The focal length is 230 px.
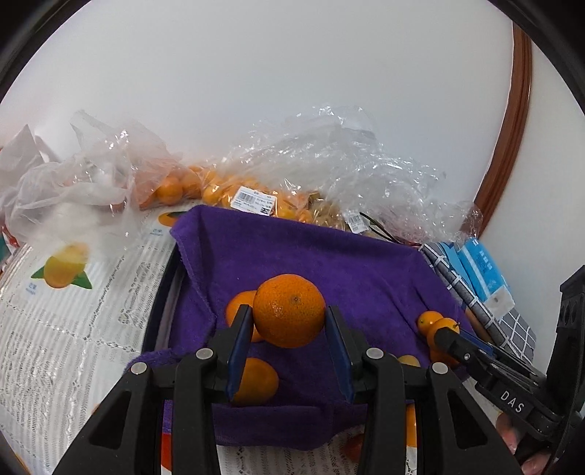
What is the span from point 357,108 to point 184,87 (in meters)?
0.31

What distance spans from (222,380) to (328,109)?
0.41 m

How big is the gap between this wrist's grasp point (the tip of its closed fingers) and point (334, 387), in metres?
0.08

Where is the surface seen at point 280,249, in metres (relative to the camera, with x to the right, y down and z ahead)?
(-0.010, -0.005, 0.263)

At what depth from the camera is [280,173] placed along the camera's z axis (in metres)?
0.34

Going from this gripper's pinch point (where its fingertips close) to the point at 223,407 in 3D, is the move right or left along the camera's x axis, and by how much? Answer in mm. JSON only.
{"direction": "left", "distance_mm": 33}

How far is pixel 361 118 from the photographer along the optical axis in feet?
1.15

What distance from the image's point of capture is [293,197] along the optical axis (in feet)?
1.07

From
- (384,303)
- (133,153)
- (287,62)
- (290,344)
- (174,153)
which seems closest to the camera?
(290,344)

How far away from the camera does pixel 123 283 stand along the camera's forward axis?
0.538 feet

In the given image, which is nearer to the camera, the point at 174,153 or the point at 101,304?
the point at 101,304

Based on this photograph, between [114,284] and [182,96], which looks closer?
[114,284]

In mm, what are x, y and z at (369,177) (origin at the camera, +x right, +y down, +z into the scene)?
(147, -139, 378)

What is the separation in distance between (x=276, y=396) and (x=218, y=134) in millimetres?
373

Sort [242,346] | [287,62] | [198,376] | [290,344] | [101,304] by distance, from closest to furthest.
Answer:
[198,376] → [242,346] → [290,344] → [101,304] → [287,62]

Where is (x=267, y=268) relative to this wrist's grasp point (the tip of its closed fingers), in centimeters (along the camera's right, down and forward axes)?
(-2.2, -1.9, 10.6)

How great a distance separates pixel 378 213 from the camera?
1.171ft

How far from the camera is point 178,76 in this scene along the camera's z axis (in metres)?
0.25

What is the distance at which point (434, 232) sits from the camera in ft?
1.45

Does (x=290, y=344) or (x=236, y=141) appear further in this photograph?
(x=236, y=141)

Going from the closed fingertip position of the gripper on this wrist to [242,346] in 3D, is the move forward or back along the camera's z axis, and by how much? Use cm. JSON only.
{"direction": "back", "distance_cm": 4.3}

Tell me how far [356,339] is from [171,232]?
0.597 ft

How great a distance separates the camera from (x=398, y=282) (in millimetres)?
275

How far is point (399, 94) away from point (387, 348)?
445 millimetres

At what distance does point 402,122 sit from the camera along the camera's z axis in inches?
14.15

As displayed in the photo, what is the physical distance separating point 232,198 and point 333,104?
0.25 meters

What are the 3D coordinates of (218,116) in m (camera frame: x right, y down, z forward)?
(-0.118, -0.229, 0.312)
